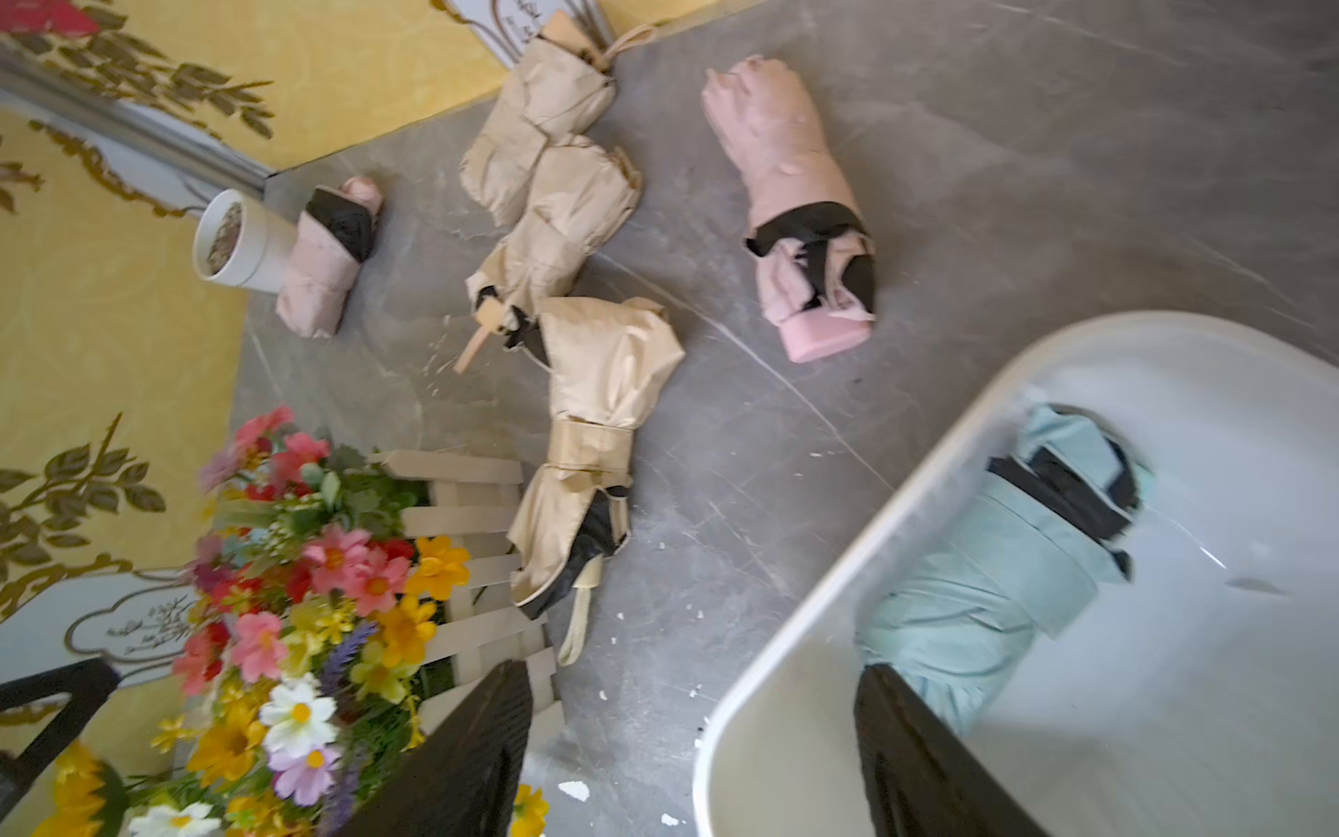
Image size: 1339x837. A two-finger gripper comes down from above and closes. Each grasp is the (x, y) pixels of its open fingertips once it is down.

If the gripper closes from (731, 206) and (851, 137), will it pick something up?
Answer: Yes

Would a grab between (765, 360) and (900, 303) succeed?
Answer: No

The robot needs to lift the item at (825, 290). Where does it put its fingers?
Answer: [[739, 234], [864, 175]]

